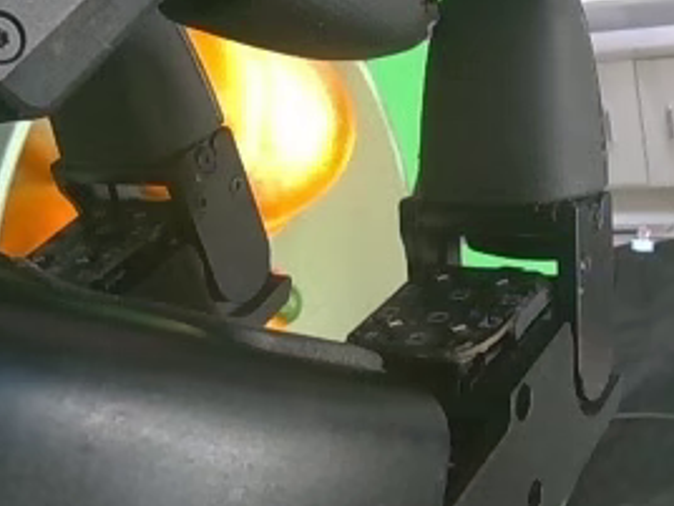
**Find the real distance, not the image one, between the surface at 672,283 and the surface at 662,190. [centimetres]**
120.9 cm

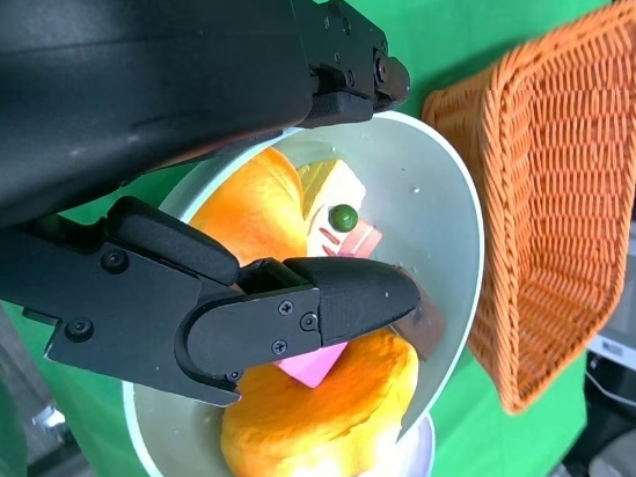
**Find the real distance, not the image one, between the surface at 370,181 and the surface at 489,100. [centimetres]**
8.1 cm

